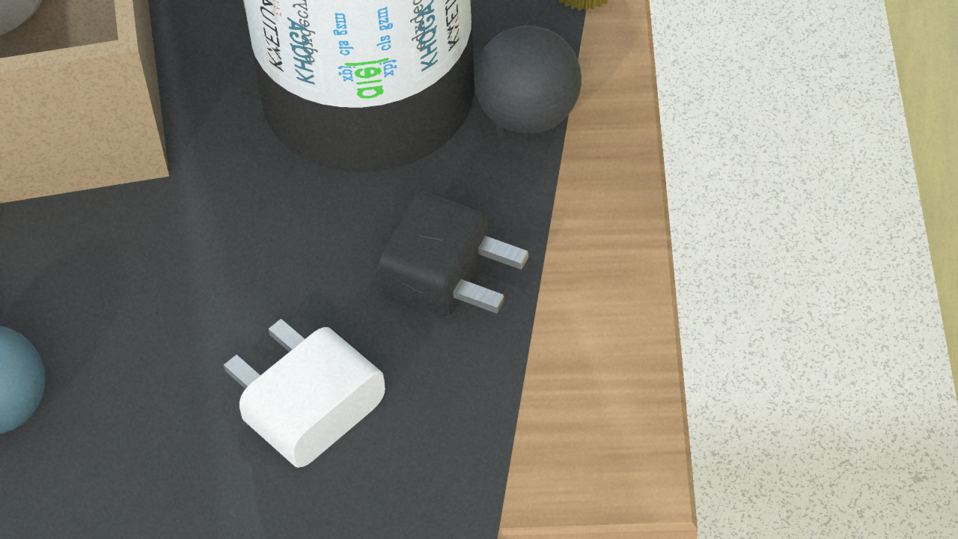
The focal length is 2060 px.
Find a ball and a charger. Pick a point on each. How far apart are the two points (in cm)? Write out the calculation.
Ball: at (528, 79), depth ~ 79.9 cm
Charger: at (307, 392), depth ~ 73.6 cm
Difference across the image ~ 14.2 cm
Depth difference = 79.9 - 73.6 = 6.3 cm
Distance = sqrt(difference across the image**2 + depth difference**2) = sqrt(14.2**2 + 6.3**2) = 15.5 cm
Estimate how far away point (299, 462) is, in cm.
73.8
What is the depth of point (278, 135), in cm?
83.2
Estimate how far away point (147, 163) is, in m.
0.82
